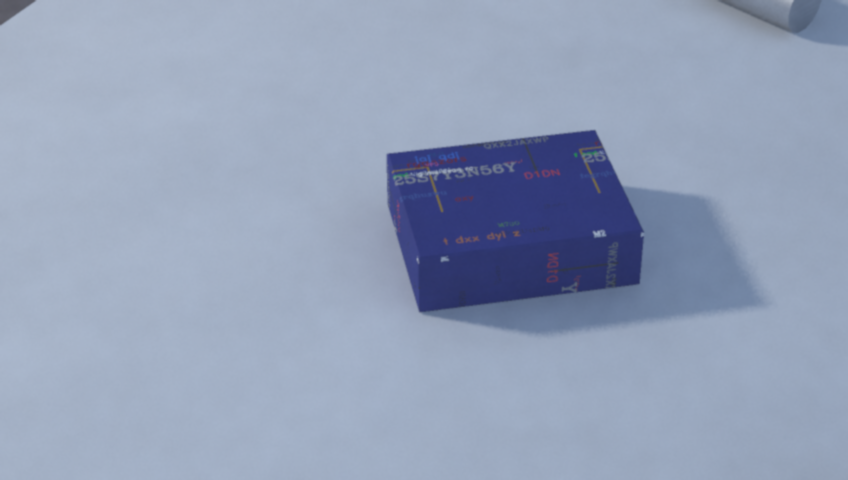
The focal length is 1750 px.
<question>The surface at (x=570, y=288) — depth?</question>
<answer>approximately 66.9 centimeters</answer>
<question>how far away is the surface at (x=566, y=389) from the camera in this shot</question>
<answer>approximately 62.9 centimeters</answer>
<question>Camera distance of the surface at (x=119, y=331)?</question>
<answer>approximately 65.6 centimeters</answer>
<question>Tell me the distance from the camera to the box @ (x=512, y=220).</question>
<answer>approximately 66.4 centimeters</answer>
